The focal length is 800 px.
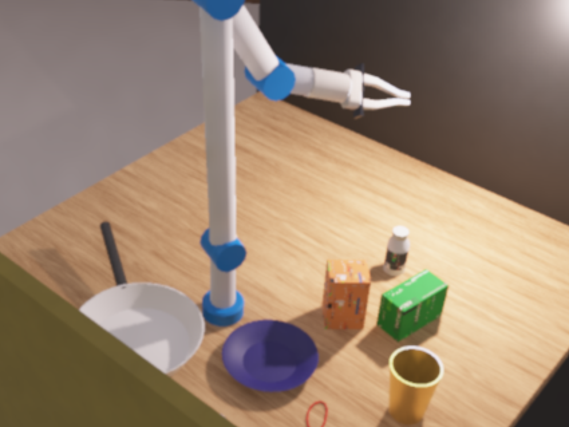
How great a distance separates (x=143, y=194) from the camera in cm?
181.0

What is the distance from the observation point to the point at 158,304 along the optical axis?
4.968 ft

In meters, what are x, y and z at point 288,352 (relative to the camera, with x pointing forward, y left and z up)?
(1.449, -0.007, -0.251)

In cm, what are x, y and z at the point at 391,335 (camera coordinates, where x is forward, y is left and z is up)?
(149.7, -19.7, -22.5)

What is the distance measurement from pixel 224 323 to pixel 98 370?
75.2 centimetres

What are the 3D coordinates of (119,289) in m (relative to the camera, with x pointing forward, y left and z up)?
(1.502, 0.312, -0.145)

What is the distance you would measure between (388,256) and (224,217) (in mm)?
412

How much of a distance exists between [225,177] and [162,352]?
357 mm

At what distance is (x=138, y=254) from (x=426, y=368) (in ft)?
2.098

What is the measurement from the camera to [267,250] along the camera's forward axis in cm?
167.6

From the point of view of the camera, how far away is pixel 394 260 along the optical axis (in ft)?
5.287

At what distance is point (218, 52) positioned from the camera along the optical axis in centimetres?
116.3

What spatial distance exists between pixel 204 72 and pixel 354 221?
0.676 meters

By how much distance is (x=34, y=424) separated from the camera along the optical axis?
3.074 feet

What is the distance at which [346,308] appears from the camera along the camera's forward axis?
1.475 m

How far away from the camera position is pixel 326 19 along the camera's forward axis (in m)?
1.952

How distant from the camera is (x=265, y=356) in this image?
4.718 feet
